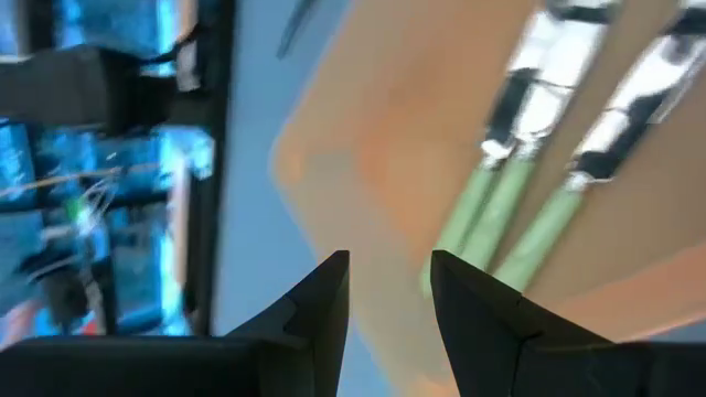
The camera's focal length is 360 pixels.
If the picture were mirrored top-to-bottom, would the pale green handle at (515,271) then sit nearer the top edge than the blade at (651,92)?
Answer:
Yes.
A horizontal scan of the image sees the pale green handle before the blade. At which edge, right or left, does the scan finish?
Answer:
Right.
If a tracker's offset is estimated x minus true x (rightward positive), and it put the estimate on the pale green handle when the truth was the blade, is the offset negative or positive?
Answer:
Negative.
